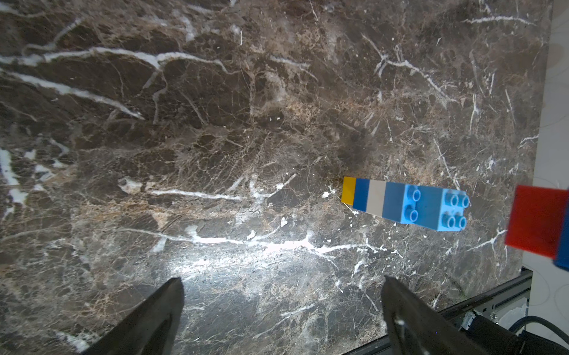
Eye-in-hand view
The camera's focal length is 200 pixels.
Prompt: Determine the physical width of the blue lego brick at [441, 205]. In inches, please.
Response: Around 1.5 in

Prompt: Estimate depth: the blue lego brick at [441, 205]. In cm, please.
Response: Around 15.5 cm

